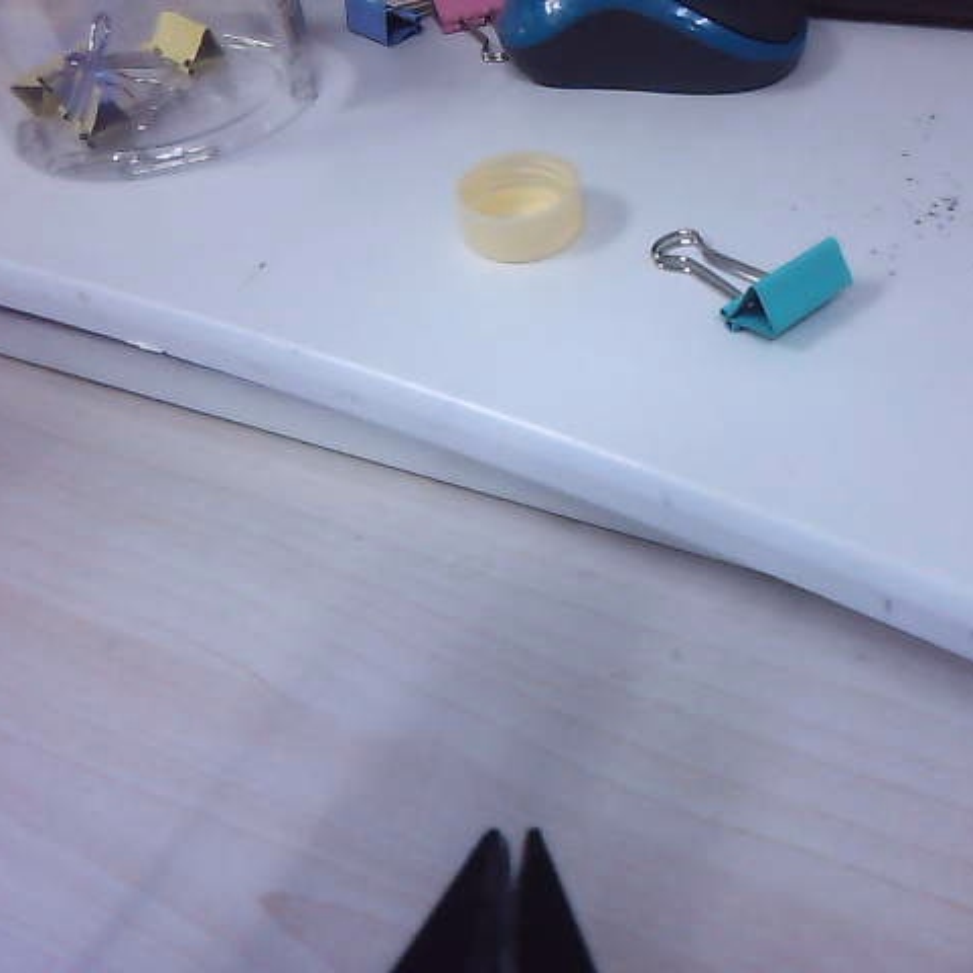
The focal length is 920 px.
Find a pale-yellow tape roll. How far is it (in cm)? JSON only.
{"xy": [524, 209], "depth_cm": 24.3}
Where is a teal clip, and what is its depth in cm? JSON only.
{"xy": [787, 290], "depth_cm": 19.9}
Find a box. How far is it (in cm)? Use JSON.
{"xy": [252, 92], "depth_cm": 27.5}
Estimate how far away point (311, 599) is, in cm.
23.6
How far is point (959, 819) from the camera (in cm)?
18.7
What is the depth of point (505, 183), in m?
0.246
